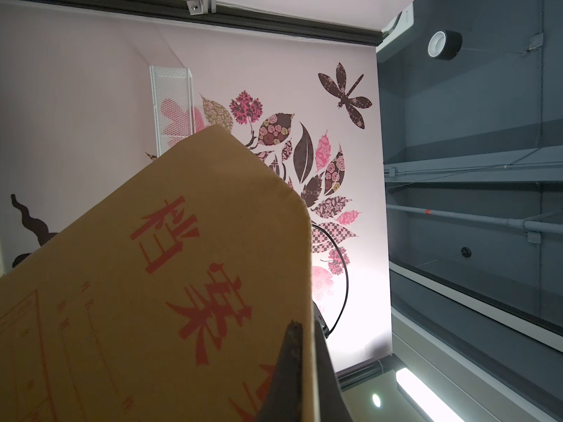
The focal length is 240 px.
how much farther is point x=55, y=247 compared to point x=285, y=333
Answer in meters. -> Approximately 0.070m.
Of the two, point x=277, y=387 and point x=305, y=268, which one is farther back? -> Point x=305, y=268.
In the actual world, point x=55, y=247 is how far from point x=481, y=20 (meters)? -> Approximately 3.280m.
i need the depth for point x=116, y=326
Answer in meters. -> Approximately 0.124m.
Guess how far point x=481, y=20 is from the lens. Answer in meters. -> Approximately 2.048m.
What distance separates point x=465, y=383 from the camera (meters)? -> Approximately 1.775m.
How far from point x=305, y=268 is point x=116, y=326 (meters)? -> Approximately 0.097m.
